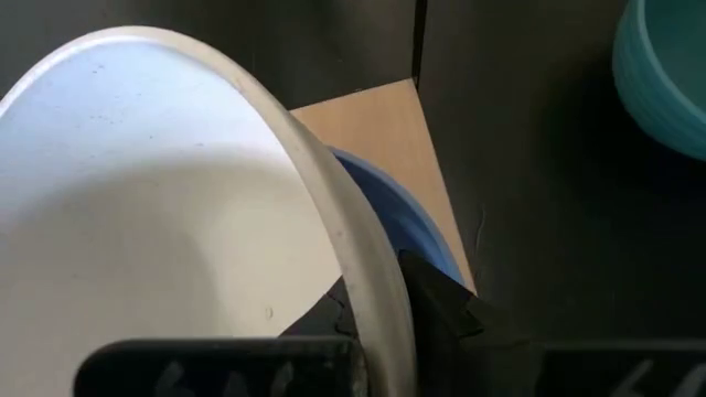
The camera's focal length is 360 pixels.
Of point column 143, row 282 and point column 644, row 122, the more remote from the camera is point column 644, row 122.
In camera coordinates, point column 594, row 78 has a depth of 0.247 metres.
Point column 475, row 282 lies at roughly 0.229 metres from the camera.
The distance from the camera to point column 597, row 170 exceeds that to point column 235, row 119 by 0.113 metres.
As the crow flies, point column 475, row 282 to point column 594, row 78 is 0.165 metres.
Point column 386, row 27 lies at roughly 0.272 metres from the camera.
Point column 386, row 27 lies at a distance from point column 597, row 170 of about 0.181 metres.
